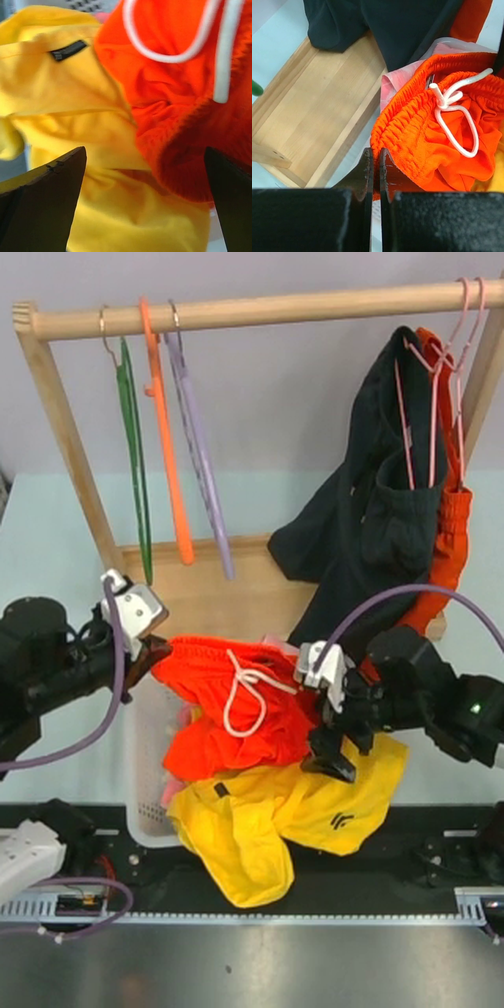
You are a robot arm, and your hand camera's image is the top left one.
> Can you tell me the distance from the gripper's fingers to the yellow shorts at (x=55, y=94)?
It measures 0.090 m.
